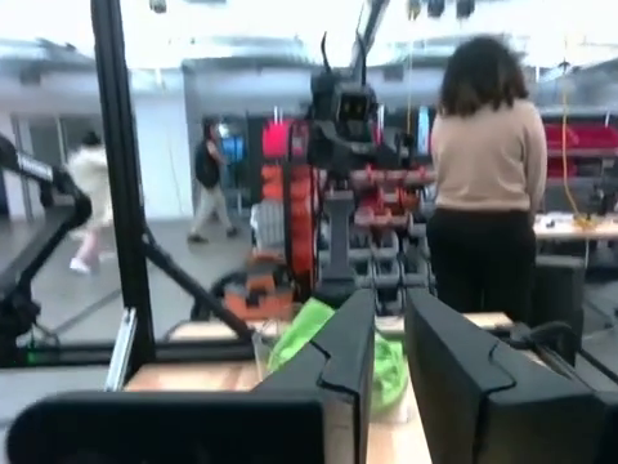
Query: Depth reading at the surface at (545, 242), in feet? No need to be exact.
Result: Around 8 ft
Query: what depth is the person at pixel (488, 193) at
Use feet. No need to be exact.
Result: Around 5 ft
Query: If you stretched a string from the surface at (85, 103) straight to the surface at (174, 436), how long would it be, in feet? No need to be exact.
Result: Around 19 ft
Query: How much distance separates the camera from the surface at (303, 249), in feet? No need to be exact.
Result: Around 9 ft
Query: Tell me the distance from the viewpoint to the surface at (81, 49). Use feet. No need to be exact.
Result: Around 16 ft
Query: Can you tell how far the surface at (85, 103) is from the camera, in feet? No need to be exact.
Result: Around 16 ft
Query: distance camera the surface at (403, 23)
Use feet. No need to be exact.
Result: Around 13 ft
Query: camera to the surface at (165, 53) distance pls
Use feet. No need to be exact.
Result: Around 16 ft
